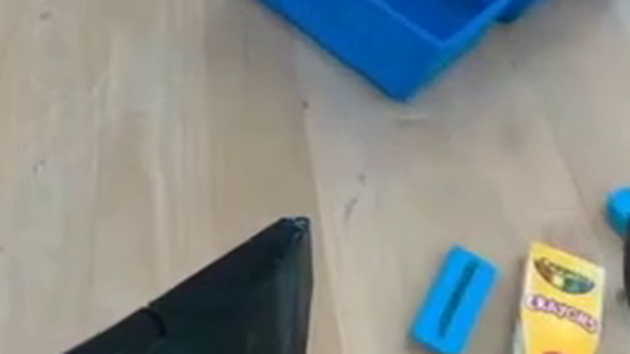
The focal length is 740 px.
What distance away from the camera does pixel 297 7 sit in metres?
0.391

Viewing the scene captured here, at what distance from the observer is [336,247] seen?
1.073ft

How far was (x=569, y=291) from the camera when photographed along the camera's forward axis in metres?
0.320

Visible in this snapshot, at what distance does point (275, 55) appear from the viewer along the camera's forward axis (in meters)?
0.393

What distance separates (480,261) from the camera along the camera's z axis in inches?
12.75

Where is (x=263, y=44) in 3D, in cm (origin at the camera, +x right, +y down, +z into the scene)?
(-2.6, -7.2, 39.6)

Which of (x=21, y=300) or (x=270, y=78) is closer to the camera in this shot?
(x=21, y=300)

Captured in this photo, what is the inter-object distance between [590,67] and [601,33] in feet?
0.140

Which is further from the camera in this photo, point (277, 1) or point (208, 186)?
point (277, 1)

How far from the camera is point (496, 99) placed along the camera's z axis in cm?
40.9

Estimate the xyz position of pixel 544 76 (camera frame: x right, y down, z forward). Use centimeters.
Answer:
(14.0, -6.1, 43.1)

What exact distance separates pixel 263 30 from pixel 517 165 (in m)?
0.155

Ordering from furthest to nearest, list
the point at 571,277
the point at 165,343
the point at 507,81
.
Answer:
the point at 507,81
the point at 571,277
the point at 165,343

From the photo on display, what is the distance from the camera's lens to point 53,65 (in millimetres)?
357

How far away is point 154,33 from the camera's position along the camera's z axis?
0.385m

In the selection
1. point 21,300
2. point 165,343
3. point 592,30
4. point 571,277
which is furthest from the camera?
point 592,30

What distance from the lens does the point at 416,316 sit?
30.6 centimetres

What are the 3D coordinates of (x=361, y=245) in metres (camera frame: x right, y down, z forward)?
(0.022, 0.030, 0.329)

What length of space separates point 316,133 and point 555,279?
133 mm

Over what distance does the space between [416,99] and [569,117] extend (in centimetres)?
9.4

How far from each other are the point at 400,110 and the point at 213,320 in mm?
322

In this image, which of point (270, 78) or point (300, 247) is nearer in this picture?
point (300, 247)

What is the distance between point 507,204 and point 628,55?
0.177 metres
